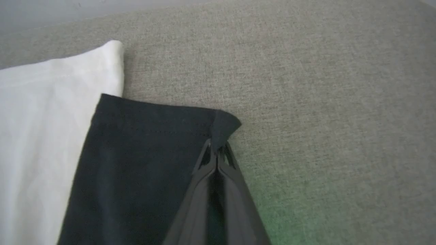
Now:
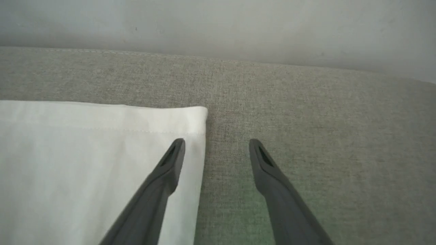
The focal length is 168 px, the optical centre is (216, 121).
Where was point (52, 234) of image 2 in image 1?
out of view
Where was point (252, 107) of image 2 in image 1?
[173, 37]
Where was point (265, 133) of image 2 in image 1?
[185, 57]
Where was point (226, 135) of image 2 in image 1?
[146, 65]
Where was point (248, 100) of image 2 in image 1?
[170, 32]
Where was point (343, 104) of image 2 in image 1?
[268, 19]
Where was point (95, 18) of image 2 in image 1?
[37, 1]
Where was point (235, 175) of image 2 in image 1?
[155, 96]
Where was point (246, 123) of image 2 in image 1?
[166, 51]
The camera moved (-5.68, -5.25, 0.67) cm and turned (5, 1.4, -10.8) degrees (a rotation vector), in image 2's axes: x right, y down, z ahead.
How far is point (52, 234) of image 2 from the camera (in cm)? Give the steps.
Same point in image 1: out of view, so can't triangulate
Depth by eye ~ 8.9 cm
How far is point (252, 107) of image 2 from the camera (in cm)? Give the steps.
Same point in image 1: (173, 37)
Lens distortion: small
Without the rotation = (173, 37) rotated by (-5, -1.4, 10.8) degrees = (185, 48)
Parallax in x = 185 - 252 = -67 px
Pixels from centre = 185 - 216 = -31 px
Depth = (focal length * move right - pixels from centre * move ahead) / parallax = (168 * (-5.68) - (-31) * 0.67) / (-67) = (-954.24 - (-20.77)) / (-67) = -933.47 / (-67) = 13.9 cm
